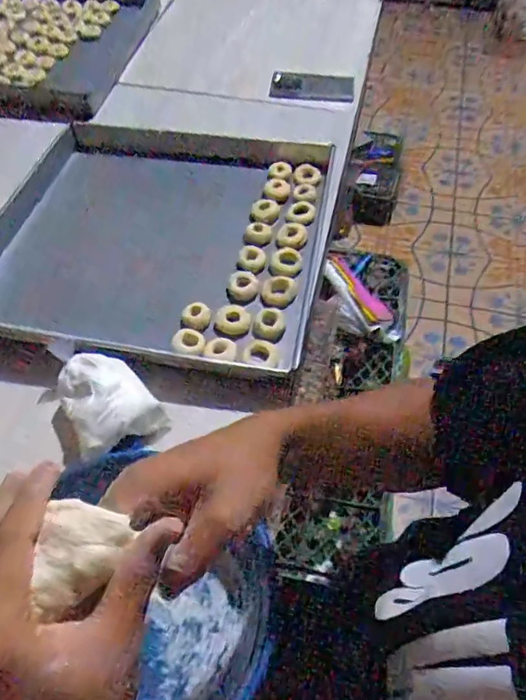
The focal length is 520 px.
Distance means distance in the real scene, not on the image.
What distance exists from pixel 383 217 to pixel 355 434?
2029mm

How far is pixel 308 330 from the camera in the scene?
880 millimetres

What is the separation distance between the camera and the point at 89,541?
24.7 cm

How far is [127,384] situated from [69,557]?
0.367m

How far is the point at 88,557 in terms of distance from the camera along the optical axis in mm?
246

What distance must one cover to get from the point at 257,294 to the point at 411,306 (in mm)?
1399

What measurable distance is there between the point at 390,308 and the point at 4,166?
0.856m

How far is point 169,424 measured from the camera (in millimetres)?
612

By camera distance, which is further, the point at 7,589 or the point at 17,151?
the point at 17,151

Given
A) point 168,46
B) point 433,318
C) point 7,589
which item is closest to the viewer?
point 7,589

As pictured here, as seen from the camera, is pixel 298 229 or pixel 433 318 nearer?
pixel 298 229

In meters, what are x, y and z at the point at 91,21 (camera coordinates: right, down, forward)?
(-0.395, -0.755, 1.193)

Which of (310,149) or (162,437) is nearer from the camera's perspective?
(162,437)

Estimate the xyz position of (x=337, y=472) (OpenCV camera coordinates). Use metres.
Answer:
(0.059, 0.098, 0.414)

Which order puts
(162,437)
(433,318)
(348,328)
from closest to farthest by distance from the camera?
(162,437)
(348,328)
(433,318)

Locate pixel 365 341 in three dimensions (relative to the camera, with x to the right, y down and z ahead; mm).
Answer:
(178, -15, 900)

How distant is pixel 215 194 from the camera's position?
945mm

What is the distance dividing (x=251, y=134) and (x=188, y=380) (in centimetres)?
76.6

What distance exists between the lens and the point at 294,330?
70.2 centimetres

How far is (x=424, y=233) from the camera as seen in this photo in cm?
239.7

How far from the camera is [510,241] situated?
2.371 metres

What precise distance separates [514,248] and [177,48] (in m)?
1.857

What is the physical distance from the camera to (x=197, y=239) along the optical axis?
3.388 ft
